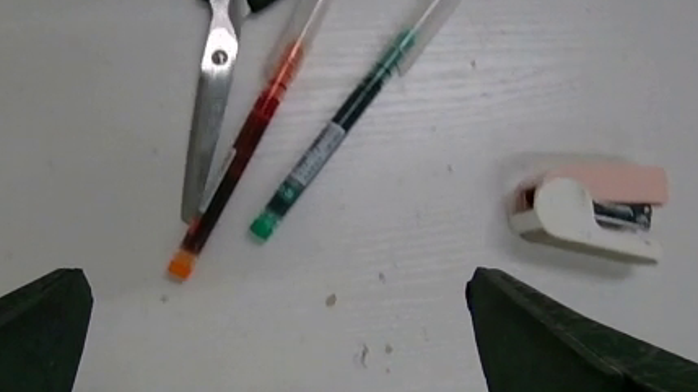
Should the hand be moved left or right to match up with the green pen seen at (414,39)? From what I can see, right.
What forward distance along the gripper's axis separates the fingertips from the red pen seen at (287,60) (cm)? About 14.2 cm.
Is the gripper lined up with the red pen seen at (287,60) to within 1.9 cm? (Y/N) N
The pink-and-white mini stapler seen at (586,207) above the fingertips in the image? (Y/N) Y.
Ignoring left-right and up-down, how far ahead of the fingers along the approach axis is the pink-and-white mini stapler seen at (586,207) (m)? 0.085 m or so.
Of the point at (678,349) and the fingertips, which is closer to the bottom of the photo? The point at (678,349) is nearer the bottom of the photo than the fingertips.
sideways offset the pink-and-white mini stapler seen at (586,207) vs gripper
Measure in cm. For the pink-and-white mini stapler seen at (586,207): 12.3 cm right.
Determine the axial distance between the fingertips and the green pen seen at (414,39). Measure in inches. About 6.3 in.
